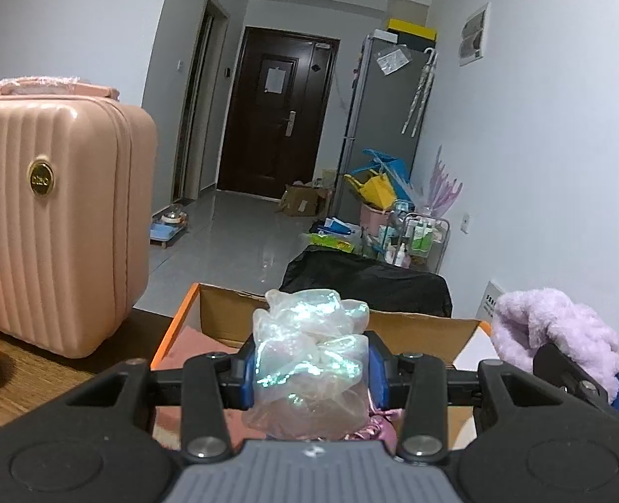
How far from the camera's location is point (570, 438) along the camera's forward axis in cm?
5.1

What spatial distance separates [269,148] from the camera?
14.556 feet

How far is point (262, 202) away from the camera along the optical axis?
4.35m

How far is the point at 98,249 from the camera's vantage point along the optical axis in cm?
26.8

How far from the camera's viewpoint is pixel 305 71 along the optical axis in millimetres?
4122

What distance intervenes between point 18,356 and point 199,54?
3553mm

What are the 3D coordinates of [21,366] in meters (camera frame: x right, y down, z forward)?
(-0.275, 0.110, 0.261)

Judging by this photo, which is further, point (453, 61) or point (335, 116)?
point (335, 116)

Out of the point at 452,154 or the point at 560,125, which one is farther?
the point at 452,154

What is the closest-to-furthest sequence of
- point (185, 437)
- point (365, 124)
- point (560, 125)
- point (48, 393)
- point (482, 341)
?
point (185, 437)
point (48, 393)
point (482, 341)
point (560, 125)
point (365, 124)

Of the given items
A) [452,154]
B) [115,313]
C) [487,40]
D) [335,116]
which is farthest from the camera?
[335,116]

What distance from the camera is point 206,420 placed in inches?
2.72

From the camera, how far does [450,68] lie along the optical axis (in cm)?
209.2

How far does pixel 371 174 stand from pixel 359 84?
27.99 inches

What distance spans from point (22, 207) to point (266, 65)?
447.4cm

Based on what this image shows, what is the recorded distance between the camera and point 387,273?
1063 mm

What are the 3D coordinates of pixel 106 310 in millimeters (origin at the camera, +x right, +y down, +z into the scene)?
(-183, 54, 295)

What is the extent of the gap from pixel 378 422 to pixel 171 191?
329.5 centimetres

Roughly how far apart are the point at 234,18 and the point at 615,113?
4.00m

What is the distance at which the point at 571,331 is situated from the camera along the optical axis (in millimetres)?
138

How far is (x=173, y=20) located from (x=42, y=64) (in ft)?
3.67

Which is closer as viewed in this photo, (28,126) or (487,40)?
(28,126)

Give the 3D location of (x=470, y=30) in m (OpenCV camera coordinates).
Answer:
(0.935, -1.288, 1.735)
